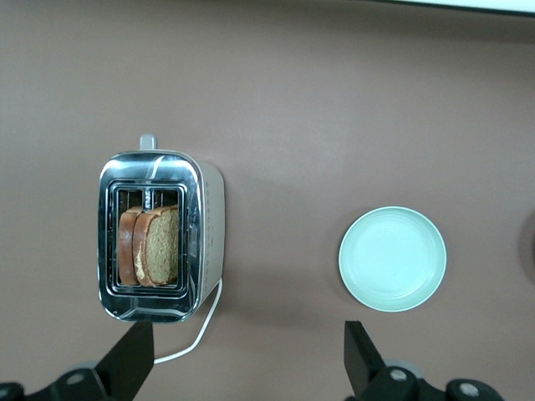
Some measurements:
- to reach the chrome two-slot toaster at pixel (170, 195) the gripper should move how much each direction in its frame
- 139 mm to the left, 46 mm up, 321 mm forward
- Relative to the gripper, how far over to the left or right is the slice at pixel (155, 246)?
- 144 mm to the left
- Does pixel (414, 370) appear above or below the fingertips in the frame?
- below
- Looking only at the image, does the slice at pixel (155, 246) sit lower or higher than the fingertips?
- higher
